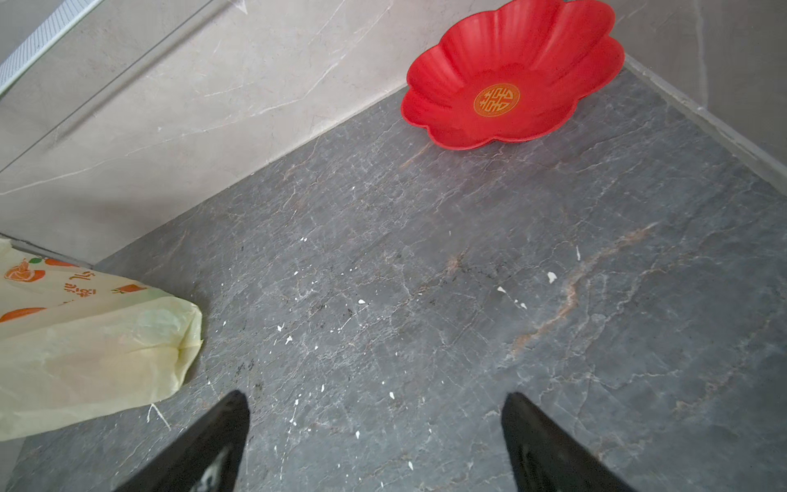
Query: From the wrist camera view, is the plastic bag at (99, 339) on the gripper's left side? Answer yes or no.
Result: Yes
Query: Advance the TCP 0.32 m along its approach direction: would it remain short of the plastic bag? Answer yes or no.
Result: No
